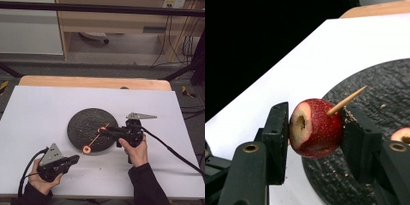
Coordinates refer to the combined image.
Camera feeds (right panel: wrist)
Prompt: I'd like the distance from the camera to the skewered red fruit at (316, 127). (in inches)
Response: It's about 3.3 inches away.

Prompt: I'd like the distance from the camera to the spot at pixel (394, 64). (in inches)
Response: It's about 10.1 inches away.

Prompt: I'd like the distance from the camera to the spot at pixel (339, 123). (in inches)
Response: It's about 3.5 inches away.

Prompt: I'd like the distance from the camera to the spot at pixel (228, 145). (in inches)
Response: It's about 14.7 inches away.

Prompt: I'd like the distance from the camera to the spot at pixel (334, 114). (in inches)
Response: It's about 3.5 inches away.

